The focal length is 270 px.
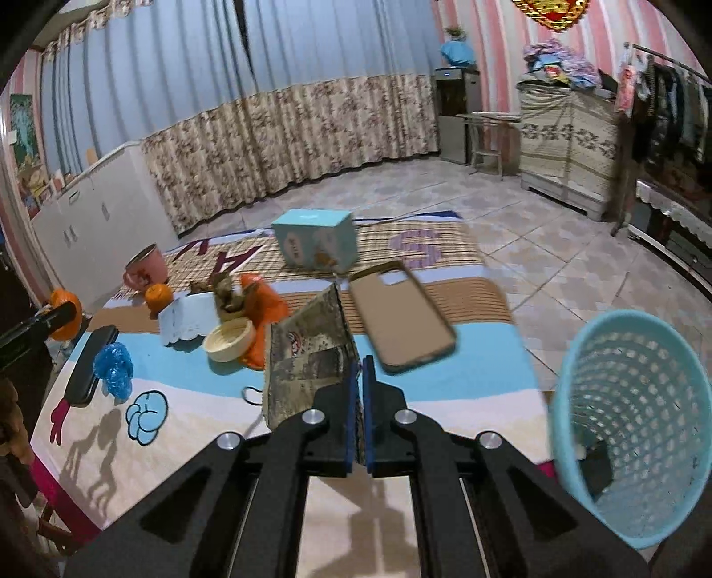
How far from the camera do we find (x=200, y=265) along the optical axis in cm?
44.5

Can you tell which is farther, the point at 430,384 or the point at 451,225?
the point at 451,225

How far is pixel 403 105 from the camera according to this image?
7.393 feet

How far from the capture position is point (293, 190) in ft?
7.620

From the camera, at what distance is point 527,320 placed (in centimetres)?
82.4

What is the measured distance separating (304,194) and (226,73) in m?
1.300

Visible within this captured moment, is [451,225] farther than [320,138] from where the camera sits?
No

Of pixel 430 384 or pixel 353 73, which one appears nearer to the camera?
pixel 430 384

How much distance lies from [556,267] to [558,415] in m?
1.166

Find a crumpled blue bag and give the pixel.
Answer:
(114, 369)

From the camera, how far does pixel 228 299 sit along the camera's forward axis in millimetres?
271

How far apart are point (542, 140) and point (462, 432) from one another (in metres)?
2.071

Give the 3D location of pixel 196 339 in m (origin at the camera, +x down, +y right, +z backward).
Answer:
(0.059, -0.199, -0.293)

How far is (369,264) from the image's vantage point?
0.362m

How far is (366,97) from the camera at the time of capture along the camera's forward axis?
6.915 feet

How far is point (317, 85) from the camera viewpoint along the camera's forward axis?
188.3cm

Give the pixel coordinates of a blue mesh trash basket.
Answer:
(632, 426)

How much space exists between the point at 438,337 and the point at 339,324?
0.140 metres

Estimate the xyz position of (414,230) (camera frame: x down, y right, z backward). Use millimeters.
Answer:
(-95, 90, -414)

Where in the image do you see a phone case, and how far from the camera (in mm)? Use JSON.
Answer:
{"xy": [399, 320], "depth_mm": 268}

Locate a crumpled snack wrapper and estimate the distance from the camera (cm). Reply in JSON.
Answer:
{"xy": [308, 359], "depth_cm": 14.1}
